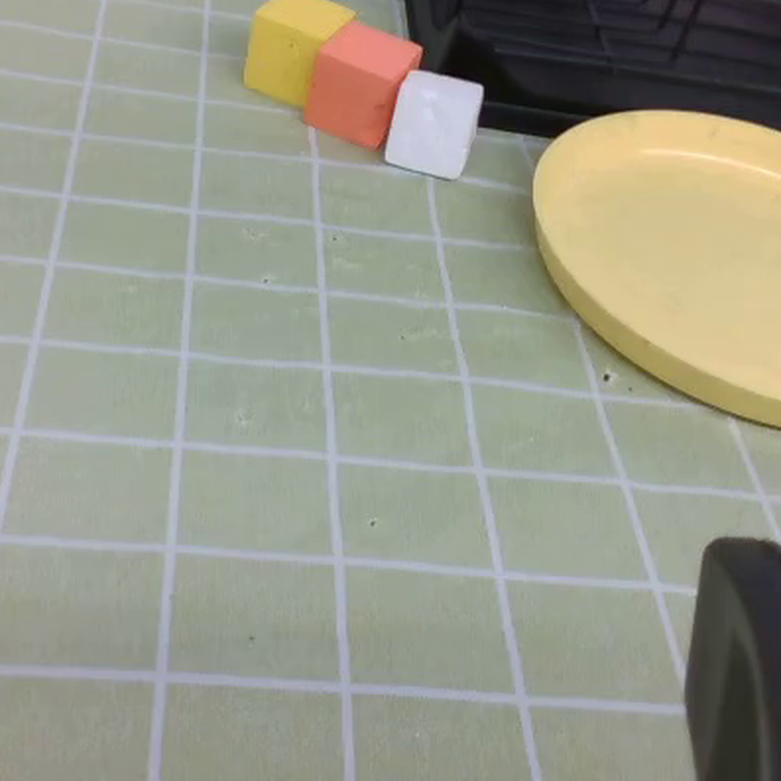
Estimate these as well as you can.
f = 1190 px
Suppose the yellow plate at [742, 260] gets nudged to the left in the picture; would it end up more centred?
Yes.
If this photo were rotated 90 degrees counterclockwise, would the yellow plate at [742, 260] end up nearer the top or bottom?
Top.
